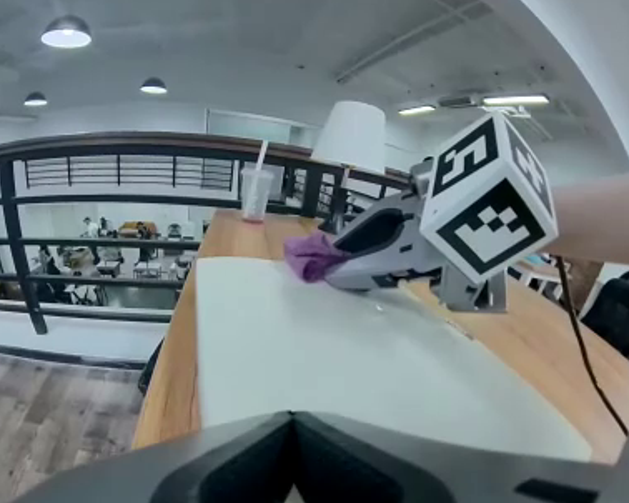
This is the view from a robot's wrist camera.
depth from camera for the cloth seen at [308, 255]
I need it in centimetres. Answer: It's roughly 25.8 centimetres from the lens.
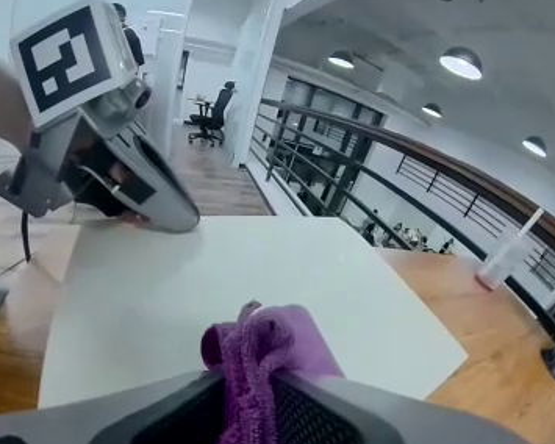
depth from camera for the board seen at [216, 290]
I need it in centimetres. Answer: It's roughly 16.6 centimetres from the lens.
